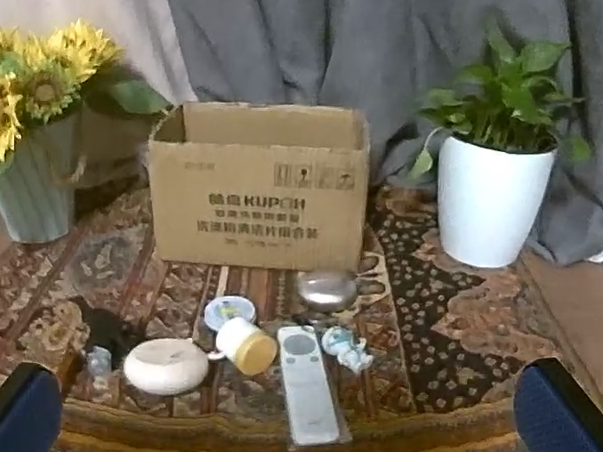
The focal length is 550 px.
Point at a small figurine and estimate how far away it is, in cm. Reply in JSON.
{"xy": [347, 347], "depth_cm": 47.4}
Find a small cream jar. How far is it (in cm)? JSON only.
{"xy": [228, 310], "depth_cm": 51.9}
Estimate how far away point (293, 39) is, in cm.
67.9
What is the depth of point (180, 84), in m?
0.768
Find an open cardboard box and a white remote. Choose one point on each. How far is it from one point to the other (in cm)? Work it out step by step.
Open cardboard box: at (261, 193), depth ≈ 56.5 cm
White remote: at (307, 383), depth ≈ 44.4 cm
Offset across the image ≈ 16.7 cm
Depth offset = 56.5 − 44.4 = 12.1 cm
Straight-line distance = √(offset across the image² + depth offset²) = √(16.7² + 12.1²) = 20.6 cm
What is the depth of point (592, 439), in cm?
7.4
